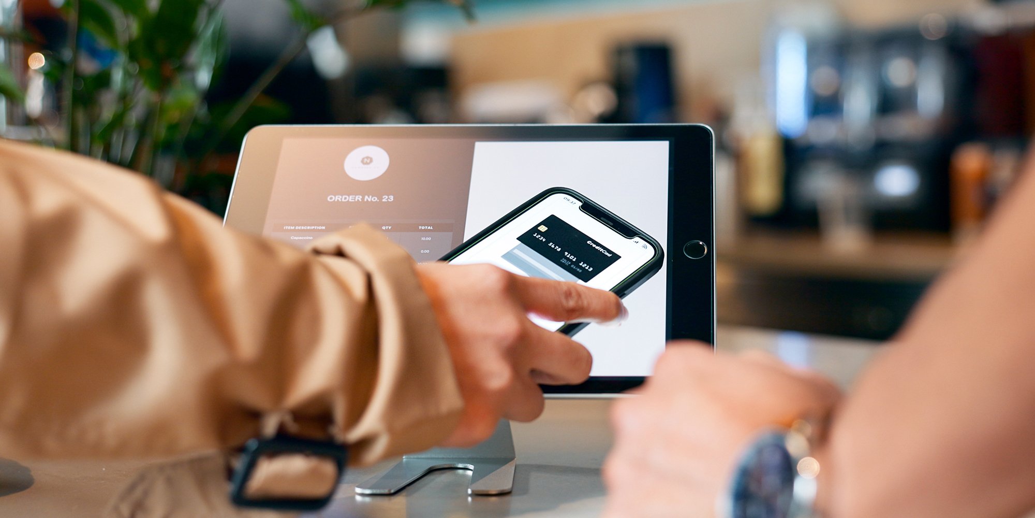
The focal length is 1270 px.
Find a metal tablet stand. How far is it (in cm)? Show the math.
Location: (474, 459)
Opposite edges: (356, 486), (515, 457)
Span in the image = sqrt((515 - 356)^2 + (486 - 457)^2) = 162 px
Physical span: about 7.7 cm
Depth = focal length * physical span / span in the image = 1270 * 7.7 / 162 = 60.4 cm
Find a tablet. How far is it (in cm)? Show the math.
Location: (485, 190)
Opposite edges: (241, 157), (713, 248)
Span in the image = sqrt((713 - 241)^2 + (248 - 157)^2) = 481 px
Physical span: about 24.8 cm
Depth = focal length * physical span / span in the image = 1270 * 24.8 / 481 = 65.5 cm
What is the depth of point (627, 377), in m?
0.592
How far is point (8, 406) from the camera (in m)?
0.454
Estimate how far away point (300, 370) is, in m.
0.477
